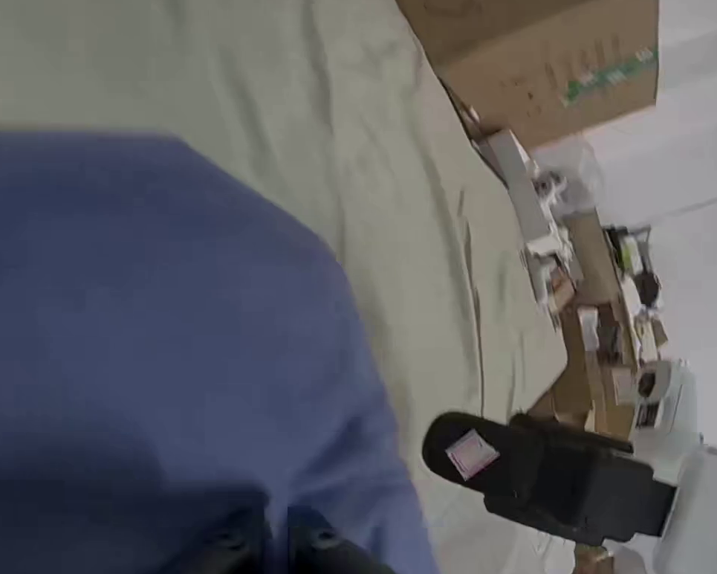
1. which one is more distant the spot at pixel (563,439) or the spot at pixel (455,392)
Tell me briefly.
The spot at pixel (455,392).
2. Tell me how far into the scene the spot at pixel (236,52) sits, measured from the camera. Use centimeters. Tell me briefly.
Maybe 22.3 cm.
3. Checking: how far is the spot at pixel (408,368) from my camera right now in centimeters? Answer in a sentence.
Its depth is about 26.7 cm.
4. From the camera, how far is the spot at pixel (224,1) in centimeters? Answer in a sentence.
The depth is 23.3 cm.
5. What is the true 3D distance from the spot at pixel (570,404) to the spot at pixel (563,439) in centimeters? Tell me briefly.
About 112.5 cm apart.
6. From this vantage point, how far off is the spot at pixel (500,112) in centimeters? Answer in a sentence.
It's 93.1 cm away.
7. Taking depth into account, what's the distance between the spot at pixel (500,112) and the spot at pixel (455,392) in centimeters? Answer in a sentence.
That's roughly 82.8 cm.
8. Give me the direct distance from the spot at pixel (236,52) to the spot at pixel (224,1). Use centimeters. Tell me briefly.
Estimated: 5.3 cm.
